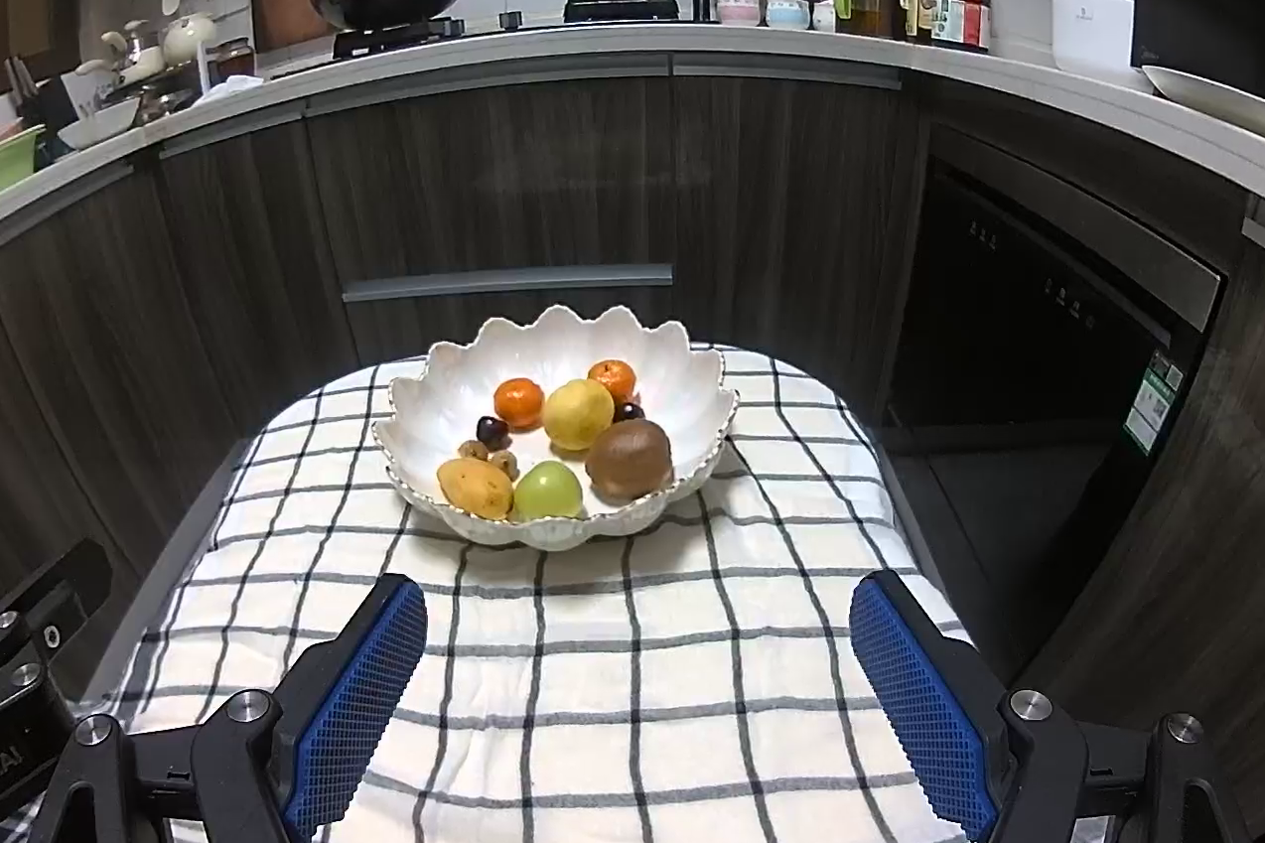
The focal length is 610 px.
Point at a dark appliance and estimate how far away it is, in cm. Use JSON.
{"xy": [1054, 324], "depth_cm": 54.9}
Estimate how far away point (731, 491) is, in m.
0.477
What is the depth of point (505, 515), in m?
0.426
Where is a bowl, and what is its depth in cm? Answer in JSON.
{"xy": [437, 404], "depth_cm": 52.6}
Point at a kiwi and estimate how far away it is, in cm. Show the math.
Pixel: (630, 459)
Endpoints: (589, 475), (669, 443)
Span in pixels = √((669 − 589)² + (475 − 443)²) = 86 px
Real span ≈ 6.3 cm
Distance from the camera = focal length × real span / span in pixels = 610 × 6.3 / 86 = 44.7 cm
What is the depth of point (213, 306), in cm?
100.2
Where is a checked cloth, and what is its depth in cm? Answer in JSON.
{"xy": [635, 790], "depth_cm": 28.1}
